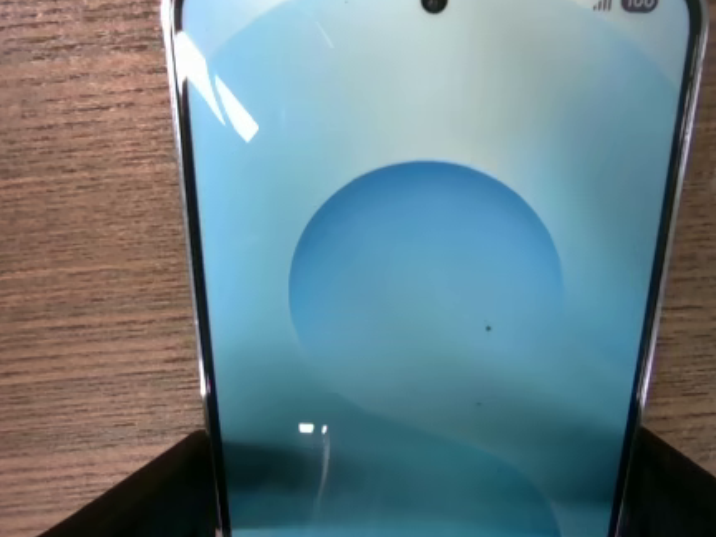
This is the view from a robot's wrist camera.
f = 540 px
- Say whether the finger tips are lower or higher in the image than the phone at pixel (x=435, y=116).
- Lower
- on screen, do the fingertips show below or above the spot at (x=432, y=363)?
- Below
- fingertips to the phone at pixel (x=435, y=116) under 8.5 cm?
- Yes
